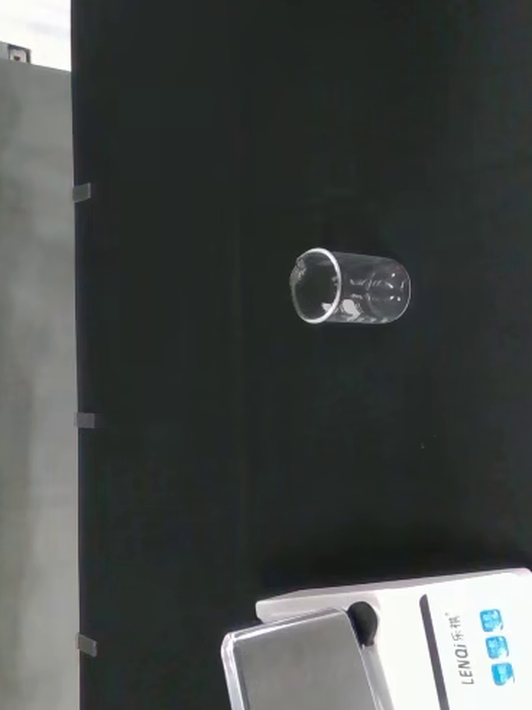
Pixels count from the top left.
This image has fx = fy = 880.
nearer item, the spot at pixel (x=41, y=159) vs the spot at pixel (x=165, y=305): The spot at pixel (x=165, y=305).
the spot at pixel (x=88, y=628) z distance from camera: 102 centimetres.
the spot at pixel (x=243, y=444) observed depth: 81 centimetres.
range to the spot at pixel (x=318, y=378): 73 centimetres.
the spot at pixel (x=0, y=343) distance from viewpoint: 125 centimetres.
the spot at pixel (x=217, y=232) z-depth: 84 centimetres.
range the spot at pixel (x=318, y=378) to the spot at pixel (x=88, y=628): 48 centimetres.
